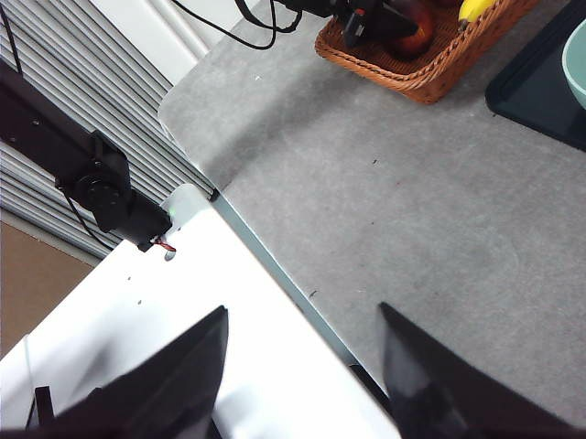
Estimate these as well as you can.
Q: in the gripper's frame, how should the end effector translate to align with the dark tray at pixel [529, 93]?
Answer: right by 215 mm / up by 40 mm
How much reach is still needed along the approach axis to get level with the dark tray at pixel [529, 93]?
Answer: 301 mm
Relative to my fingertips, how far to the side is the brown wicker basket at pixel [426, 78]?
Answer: right by 116 mm
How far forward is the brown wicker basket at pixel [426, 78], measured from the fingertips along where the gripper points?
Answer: 301 mm
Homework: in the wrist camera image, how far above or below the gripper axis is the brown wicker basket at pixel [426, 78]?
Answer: up by 54 mm
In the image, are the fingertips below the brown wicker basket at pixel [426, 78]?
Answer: yes
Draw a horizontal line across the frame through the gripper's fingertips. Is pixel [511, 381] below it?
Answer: yes
